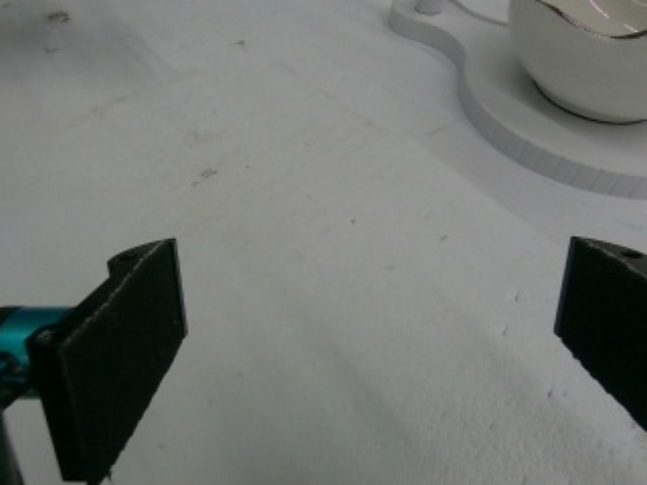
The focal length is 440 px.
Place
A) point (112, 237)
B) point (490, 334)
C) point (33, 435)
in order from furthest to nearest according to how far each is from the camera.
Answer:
point (112, 237)
point (490, 334)
point (33, 435)

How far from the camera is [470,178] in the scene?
0.237 m

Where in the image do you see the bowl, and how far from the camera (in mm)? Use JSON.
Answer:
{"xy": [633, 61], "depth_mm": 200}

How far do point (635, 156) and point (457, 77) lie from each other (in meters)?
0.122

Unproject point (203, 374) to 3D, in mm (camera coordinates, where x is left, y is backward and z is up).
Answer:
(45, -164, -50)

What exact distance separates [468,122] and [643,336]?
8.42 inches

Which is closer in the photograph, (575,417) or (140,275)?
(140,275)

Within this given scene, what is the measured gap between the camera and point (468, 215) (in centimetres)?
22.0

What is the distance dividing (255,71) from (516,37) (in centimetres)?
16.4

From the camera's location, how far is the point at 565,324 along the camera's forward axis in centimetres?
10.4

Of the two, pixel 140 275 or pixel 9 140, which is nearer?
pixel 140 275

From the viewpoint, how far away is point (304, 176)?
23.5 centimetres

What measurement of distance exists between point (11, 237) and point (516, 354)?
229 millimetres

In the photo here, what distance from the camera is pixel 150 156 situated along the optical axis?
0.795 feet

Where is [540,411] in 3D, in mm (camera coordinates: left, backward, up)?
(-79, -159, -61)

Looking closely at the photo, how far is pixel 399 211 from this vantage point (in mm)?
220

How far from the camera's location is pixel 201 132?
0.257 m

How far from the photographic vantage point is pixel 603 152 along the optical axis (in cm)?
23.4
